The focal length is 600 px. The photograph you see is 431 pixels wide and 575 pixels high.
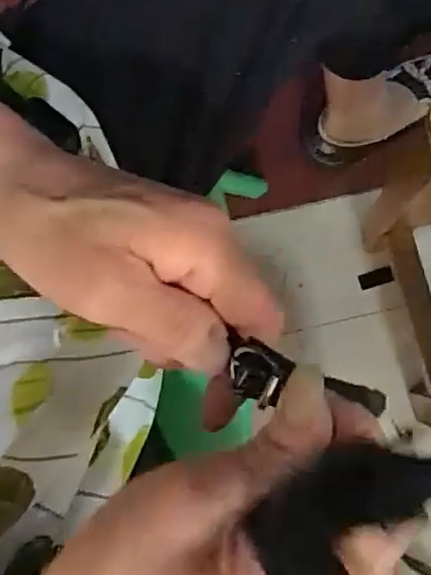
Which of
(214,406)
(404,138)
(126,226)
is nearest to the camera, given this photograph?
(126,226)

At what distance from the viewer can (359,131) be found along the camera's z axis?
0.656m

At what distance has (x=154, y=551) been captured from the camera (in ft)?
0.614

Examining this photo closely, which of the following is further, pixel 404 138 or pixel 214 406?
pixel 404 138

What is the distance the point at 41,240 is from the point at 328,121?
19.61 inches

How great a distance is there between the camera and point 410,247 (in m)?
0.704

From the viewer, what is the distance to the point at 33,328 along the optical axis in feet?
0.941

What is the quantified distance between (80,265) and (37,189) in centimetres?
3.1

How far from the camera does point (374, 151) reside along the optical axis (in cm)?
67.9

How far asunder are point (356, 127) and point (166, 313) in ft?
1.657

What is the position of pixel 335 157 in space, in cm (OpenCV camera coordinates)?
(14.3, -15.6, 69.4)

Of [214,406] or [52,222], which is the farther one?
[214,406]

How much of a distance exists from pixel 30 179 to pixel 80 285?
1.64 inches

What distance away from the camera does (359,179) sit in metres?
0.704

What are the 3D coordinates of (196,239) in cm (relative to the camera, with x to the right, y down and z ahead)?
(-0.6, -1.8, 21.2)

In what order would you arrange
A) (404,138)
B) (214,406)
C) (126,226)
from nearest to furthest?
1. (126,226)
2. (214,406)
3. (404,138)

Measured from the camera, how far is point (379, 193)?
27.68 inches

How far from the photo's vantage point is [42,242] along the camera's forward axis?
214 mm

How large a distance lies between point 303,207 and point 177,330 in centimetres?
54.6

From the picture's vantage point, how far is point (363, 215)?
0.719 metres

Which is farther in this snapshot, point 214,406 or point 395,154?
point 395,154

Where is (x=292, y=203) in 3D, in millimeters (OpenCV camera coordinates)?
(97, -108, 740)

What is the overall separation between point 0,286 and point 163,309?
0.328ft
